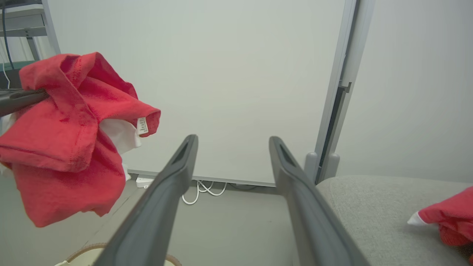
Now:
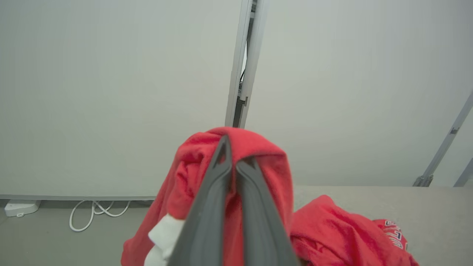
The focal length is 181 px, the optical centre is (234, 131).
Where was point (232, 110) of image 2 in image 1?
[331, 99]
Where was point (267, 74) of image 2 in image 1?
[376, 54]
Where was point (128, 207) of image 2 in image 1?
[225, 188]
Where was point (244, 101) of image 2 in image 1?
[347, 87]
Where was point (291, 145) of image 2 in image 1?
[401, 136]
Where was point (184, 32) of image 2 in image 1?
[289, 21]
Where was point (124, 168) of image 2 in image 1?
[225, 153]
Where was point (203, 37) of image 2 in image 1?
[306, 23]
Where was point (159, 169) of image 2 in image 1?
[255, 155]
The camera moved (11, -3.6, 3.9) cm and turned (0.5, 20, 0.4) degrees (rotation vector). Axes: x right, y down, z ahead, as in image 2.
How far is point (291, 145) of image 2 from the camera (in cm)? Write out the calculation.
Match in image 1: (401, 136)
Lens distortion: too large to triangulate
Estimated depth ~ 73.4 cm
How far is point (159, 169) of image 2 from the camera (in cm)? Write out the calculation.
Match in image 1: (255, 155)
Lens distortion: small
Without the rotation = (255, 155) rotated by (-0.5, -20, -0.4) degrees = (191, 157)
Shift in x = 191 - 159 = 32 px
Pixels from centre = 191 - 234 = -43 px
Depth = (focal length * move right - pixels from centre * move ahead) / shift = (181 * 11 - (-43) * 3.9) / 32 = (1991 - (-167.7)) / 32 = 2158.7 / 32 = 67.5 cm
